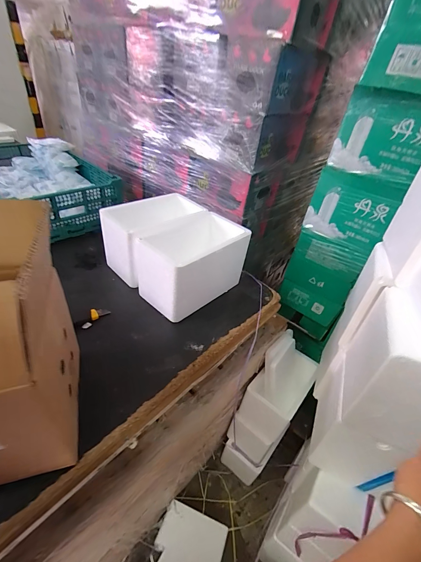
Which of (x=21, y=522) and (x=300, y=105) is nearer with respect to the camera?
(x=21, y=522)

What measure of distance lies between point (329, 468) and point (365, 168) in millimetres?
785

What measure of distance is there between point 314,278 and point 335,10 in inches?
29.69

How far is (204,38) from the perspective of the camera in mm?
870

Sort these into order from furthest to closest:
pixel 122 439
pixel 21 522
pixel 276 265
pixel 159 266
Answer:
pixel 276 265 → pixel 159 266 → pixel 122 439 → pixel 21 522

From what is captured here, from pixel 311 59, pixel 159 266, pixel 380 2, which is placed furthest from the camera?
pixel 380 2

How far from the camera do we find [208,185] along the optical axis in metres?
1.06

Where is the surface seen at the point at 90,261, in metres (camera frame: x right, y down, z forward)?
(-0.389, -0.059, 0.880)

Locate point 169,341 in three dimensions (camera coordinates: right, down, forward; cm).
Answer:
(-10.1, 14.9, 66.3)

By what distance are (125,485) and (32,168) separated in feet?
4.24

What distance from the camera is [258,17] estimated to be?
0.82 meters

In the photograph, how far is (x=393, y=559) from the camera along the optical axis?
0.25m

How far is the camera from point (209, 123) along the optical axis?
0.98 meters

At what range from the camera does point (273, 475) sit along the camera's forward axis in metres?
1.14

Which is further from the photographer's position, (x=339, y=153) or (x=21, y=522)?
(x=339, y=153)

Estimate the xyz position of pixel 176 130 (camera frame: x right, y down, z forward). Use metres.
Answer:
(-0.130, -0.562, 1.069)

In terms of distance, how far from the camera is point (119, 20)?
104.8 cm

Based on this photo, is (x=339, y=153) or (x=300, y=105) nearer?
(x=339, y=153)

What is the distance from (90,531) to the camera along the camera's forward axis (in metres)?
0.50

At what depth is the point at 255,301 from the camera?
810 millimetres

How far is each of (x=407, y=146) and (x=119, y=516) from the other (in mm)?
1117

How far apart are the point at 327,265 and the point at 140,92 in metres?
0.97

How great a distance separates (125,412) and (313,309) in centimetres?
78.5
